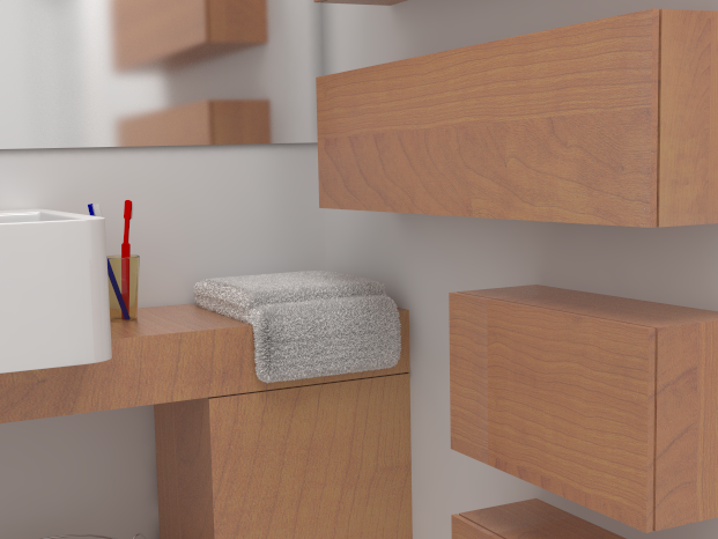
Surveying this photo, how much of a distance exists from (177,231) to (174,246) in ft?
0.11

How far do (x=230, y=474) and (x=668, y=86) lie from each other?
1.06m

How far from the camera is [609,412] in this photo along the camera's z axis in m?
1.28

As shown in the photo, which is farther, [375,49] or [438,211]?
[375,49]

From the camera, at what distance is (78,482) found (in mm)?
2081

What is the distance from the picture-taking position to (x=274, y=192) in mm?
2238

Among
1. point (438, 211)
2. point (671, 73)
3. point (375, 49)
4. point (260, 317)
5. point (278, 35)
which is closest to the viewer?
point (671, 73)

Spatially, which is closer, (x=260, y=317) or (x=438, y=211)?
(x=438, y=211)

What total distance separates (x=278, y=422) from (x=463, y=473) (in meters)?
0.35

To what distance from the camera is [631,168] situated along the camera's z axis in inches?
47.9

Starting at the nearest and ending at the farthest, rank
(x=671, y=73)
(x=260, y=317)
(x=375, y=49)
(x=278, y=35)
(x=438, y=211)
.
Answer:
(x=671, y=73), (x=438, y=211), (x=260, y=317), (x=375, y=49), (x=278, y=35)

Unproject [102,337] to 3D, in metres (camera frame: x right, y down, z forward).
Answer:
(-0.39, 0.10, 1.54)

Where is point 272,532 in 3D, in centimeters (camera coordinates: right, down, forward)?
(-16, 49, 190)

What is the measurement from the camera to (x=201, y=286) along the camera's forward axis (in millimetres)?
2090

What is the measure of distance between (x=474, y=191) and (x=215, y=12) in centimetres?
90

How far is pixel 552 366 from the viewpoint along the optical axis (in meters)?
1.37

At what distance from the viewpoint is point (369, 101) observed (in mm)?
1752

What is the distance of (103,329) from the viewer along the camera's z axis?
5.05 ft

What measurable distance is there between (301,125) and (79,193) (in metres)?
0.51

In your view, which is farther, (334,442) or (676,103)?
(334,442)

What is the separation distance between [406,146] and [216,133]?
0.63 m

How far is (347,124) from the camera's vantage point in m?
1.83

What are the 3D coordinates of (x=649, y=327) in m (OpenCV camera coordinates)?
(0.34, 0.07, 1.22)
